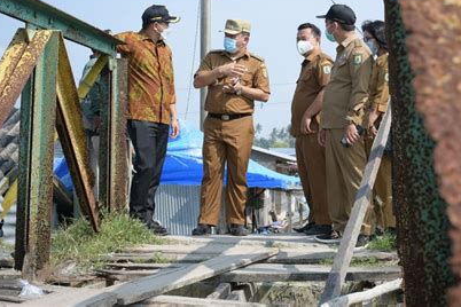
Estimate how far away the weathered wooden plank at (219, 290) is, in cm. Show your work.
Endpoints: (212, 299), (229, 283)
True size ~ 11.7 cm
Size in the image = sqrt((229 - 212)**2 + (299 - 283)**2) = 23 px
Focal length ~ 680 px
Distance = focal length * true size / size in the image = 680 * 11.7 / 23 = 345.9 cm
